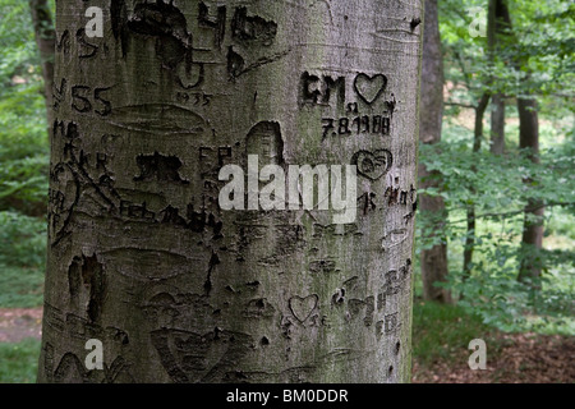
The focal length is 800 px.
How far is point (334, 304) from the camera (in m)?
1.341
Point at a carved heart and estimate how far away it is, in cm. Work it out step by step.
Location: (198, 353)
Endpoints: (159, 353), (248, 349)
Apparent span = √((248 − 159)² + (353 − 349)²) = 89 px
Actual span ≈ 14.7 cm
Depth = focal length × actual span ÷ apparent span = 800 × 14.7 ÷ 89 = 132.1 cm
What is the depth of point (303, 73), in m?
1.314
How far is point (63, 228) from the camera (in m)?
1.354
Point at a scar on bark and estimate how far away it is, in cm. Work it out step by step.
Location: (90, 281)
Endpoints: (82, 254), (97, 320)
Apparent span = √((97 − 82)² + (320 − 254)²) = 68 px
Actual span ≈ 11.2 cm
Depth = focal length × actual span ÷ apparent span = 800 × 11.2 ÷ 68 = 131.8 cm
